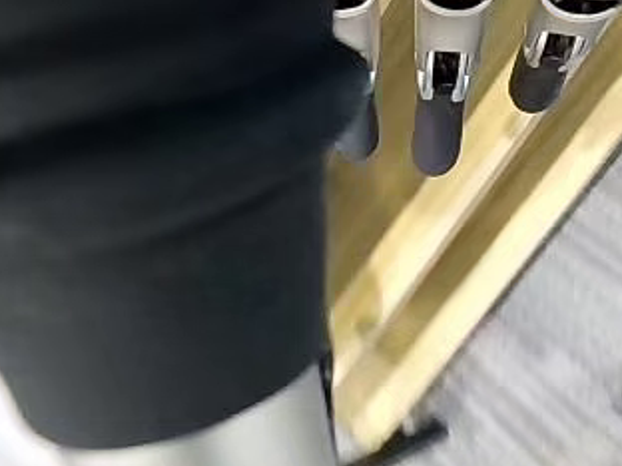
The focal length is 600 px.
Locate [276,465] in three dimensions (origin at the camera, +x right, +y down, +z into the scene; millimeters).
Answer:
(-3, 24, 64)

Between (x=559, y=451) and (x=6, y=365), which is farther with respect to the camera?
(x=559, y=451)

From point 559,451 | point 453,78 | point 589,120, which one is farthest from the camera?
point 559,451

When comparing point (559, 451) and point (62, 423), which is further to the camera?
point (559, 451)

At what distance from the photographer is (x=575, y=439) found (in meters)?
0.57

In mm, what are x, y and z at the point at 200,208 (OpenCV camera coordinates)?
(-9, -2, 52)

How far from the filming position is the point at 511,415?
60.7cm

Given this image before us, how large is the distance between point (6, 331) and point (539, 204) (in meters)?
0.50

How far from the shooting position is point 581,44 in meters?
0.14

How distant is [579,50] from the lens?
0.472 ft

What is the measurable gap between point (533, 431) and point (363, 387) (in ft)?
0.58

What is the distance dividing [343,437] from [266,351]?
0.52 meters

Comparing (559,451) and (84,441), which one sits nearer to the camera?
(84,441)

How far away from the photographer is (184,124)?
0.05 m

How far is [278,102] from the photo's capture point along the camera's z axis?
0.173ft

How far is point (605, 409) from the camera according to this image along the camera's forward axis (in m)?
0.55

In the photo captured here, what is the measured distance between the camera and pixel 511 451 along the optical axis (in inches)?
23.81

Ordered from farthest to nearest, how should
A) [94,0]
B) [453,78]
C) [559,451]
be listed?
[559,451] > [453,78] > [94,0]

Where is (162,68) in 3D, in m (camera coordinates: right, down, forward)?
(-0.011, -0.012, 0.047)

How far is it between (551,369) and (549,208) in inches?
7.19

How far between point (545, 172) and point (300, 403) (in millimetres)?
487

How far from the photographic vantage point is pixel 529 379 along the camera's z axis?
598mm

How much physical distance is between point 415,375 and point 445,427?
4.05 inches
